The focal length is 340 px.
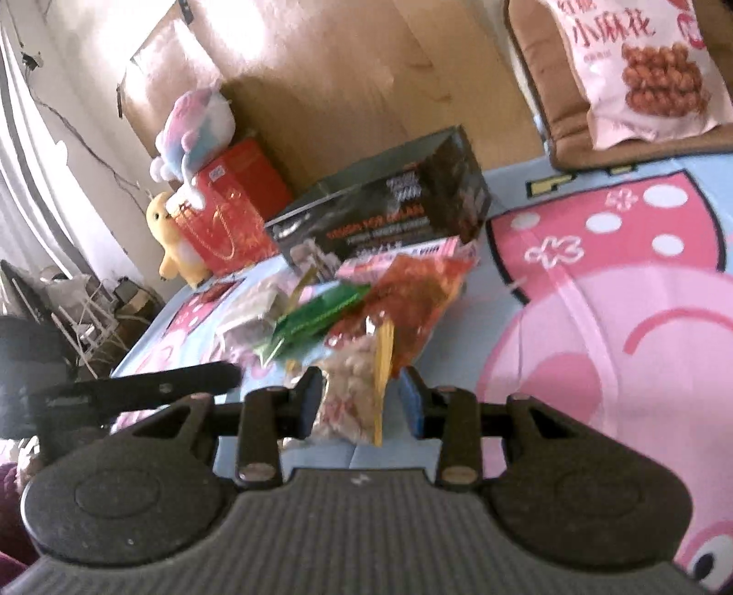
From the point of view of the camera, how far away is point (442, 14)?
30.4cm

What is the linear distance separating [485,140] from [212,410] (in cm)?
46.5

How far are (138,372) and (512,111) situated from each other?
68.6 centimetres

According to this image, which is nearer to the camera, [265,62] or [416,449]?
[416,449]

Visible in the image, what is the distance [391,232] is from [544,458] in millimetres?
234

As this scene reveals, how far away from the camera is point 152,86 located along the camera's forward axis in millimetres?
529

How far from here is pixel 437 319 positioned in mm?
184

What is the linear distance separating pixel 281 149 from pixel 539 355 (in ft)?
1.740

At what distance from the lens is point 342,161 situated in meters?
0.521

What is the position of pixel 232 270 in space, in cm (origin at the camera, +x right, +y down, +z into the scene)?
(-23.4, -4.4, 61.2)

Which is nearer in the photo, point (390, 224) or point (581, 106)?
point (390, 224)

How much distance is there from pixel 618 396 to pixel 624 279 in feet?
0.249

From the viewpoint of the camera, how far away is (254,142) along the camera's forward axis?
52.7 cm

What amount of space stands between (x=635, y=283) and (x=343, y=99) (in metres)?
0.445

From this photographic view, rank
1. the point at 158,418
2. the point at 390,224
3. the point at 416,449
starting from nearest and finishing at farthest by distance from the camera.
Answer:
the point at 158,418 → the point at 416,449 → the point at 390,224

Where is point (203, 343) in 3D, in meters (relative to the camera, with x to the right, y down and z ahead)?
(-0.197, 0.064, 0.405)

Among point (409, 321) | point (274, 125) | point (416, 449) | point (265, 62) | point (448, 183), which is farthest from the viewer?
point (274, 125)

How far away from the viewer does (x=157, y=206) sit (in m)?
0.600

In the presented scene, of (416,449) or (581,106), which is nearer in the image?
(416,449)

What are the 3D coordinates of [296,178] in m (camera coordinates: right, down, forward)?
(-0.108, -0.203, 0.575)

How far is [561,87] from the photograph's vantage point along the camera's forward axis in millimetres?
308

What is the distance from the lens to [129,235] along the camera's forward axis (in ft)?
2.478

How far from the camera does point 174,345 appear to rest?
0.470 metres
